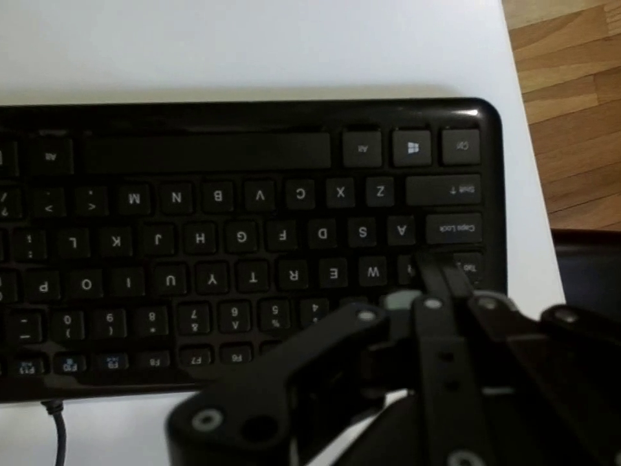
Operator: Can you see the keys?
Robot: Yes.
Operator: Give an estimate of the distance between point (x=577, y=153) and the keyboard near (x=210, y=252).
Robot: 956mm.
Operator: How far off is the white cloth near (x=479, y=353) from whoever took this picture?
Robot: No white cloth in this image.
Operator: Estimate depth: point (x=220, y=44).
Robot: 234mm.
